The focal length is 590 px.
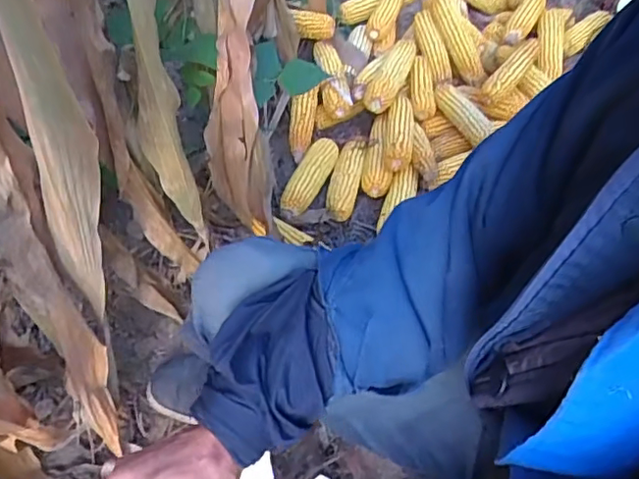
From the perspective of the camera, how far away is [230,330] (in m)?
0.45

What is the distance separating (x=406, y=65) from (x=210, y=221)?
55.7 centimetres

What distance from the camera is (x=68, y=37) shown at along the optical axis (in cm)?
59.6

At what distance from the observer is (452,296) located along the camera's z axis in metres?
0.42

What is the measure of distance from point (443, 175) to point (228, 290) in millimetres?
755

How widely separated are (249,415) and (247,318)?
0.241ft

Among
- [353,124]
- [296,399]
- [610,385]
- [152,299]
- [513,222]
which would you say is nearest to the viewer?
[610,385]

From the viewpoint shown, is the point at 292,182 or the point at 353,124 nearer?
the point at 292,182

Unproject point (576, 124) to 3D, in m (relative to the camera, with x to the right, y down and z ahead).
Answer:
(0.130, -0.058, 0.296)

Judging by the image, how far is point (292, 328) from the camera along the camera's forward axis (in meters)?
0.44

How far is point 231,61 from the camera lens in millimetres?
856

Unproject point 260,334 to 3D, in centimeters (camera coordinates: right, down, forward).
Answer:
(-4.5, 7.3, 45.2)

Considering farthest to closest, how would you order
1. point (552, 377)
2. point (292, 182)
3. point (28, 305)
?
point (292, 182) > point (28, 305) > point (552, 377)

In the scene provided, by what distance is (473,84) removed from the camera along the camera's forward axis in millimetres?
1289

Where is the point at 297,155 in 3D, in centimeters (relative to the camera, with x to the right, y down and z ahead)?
(-4.5, -17.4, 121.4)

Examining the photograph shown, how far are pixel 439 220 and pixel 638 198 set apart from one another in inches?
7.33

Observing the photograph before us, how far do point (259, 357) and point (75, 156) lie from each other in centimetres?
26.1

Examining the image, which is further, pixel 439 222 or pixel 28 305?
pixel 28 305

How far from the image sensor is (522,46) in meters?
1.26

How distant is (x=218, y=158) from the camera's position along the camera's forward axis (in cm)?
95.9

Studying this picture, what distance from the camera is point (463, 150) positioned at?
120.6 centimetres

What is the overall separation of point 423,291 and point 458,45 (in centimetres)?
104.7

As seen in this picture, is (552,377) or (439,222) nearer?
(552,377)
